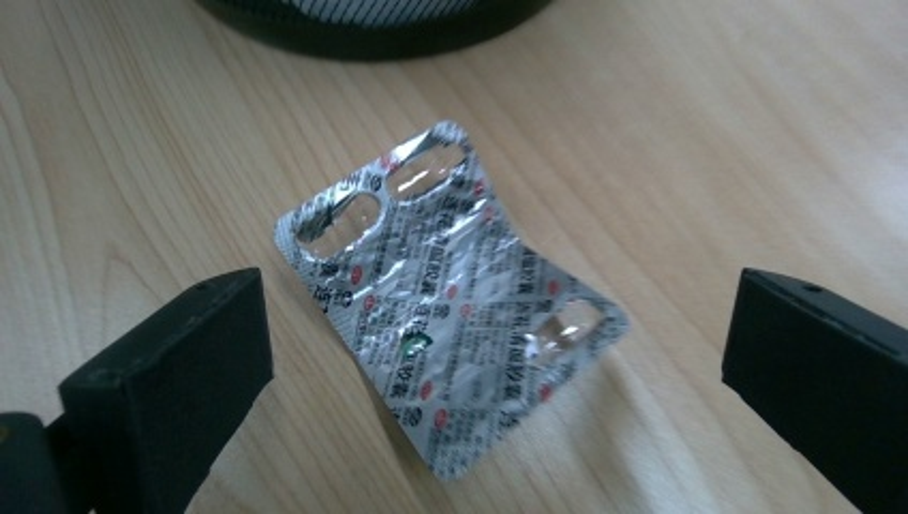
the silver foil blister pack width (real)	71 millimetres
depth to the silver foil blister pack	121 millimetres
